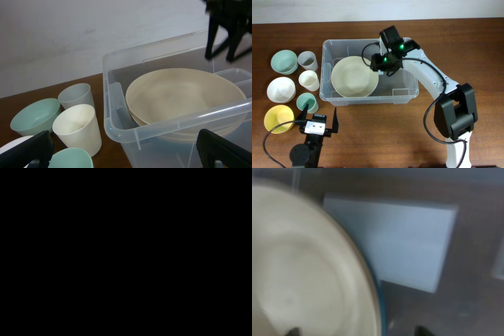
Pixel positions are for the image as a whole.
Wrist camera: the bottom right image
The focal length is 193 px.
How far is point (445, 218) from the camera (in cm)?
15.9
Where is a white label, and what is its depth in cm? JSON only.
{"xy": [403, 244], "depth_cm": 17.5}
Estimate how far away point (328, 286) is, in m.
0.19
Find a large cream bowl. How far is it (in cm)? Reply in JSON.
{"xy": [273, 285], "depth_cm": 21.9}
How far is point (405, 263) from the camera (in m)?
0.18
